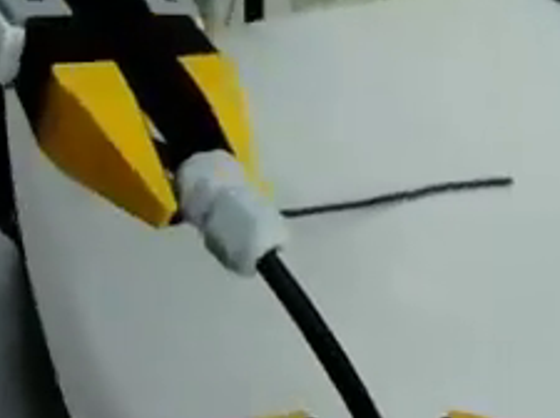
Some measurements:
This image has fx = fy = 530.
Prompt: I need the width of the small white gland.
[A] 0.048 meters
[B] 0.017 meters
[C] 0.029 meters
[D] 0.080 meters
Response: [B] 0.017 meters

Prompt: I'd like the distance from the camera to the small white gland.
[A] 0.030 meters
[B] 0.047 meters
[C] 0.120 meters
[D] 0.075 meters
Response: [C] 0.120 meters

